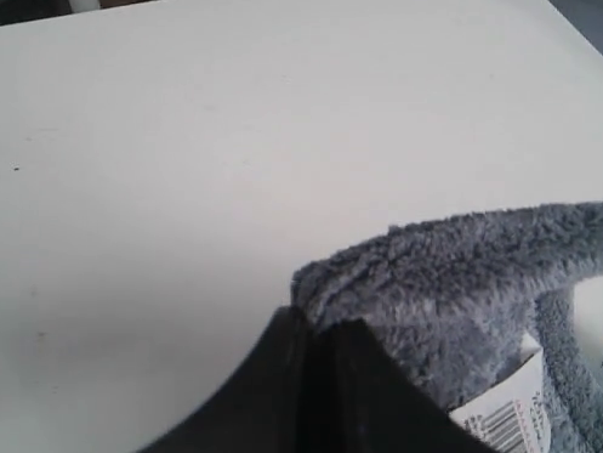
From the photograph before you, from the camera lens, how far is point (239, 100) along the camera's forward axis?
1.791 ft

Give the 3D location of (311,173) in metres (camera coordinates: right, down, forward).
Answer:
(0.008, -0.045, 0.498)

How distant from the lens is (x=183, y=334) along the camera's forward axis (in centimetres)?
41.3

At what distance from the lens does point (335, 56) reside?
1.913 ft

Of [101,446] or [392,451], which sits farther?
[101,446]

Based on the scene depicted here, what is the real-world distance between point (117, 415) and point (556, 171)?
39.0 centimetres

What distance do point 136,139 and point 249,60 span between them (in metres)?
0.140

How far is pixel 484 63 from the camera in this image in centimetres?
58.3

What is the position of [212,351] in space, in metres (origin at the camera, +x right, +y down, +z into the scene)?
(-0.060, 0.084, 0.406)

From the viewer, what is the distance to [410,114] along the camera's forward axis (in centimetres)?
54.0

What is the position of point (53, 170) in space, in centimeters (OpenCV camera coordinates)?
(-20.2, -4.6, 49.2)

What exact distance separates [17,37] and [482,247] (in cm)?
57.6

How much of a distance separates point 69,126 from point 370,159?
261 millimetres

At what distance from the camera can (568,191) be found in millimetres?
494

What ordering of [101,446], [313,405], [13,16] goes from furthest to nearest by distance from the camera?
[13,16], [101,446], [313,405]

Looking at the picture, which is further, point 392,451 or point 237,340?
point 237,340

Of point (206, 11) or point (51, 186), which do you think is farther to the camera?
point (206, 11)

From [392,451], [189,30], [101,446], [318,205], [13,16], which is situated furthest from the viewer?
[13,16]

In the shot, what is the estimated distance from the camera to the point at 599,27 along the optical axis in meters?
0.671

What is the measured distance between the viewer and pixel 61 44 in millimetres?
580

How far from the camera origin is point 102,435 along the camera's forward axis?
37.5 centimetres

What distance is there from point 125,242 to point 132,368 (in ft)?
0.332
